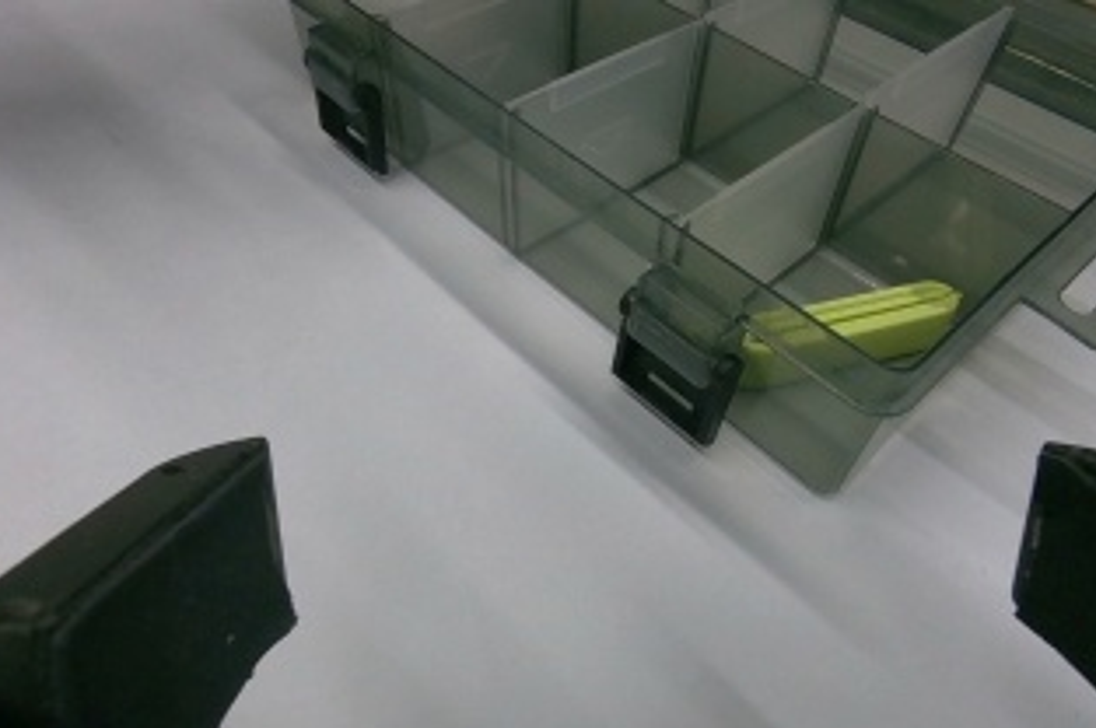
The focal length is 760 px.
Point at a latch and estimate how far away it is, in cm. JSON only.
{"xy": [681, 362], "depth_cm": 14.5}
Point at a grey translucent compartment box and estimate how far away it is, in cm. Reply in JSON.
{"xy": [898, 134], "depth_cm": 16.5}
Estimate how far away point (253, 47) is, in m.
0.249
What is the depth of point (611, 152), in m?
0.194
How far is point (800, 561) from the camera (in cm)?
14.7
